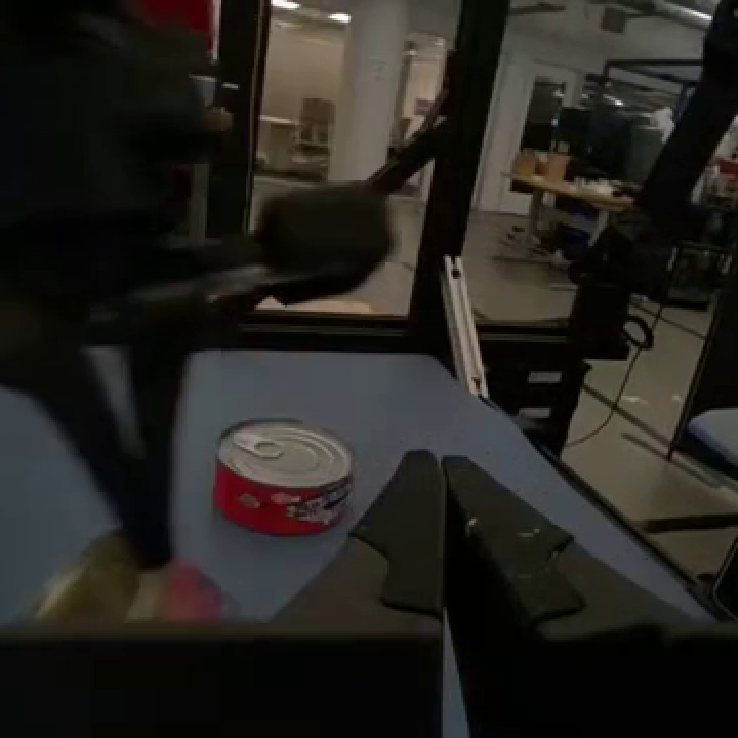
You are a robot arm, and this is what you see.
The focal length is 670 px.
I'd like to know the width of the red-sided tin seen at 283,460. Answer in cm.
7.7cm
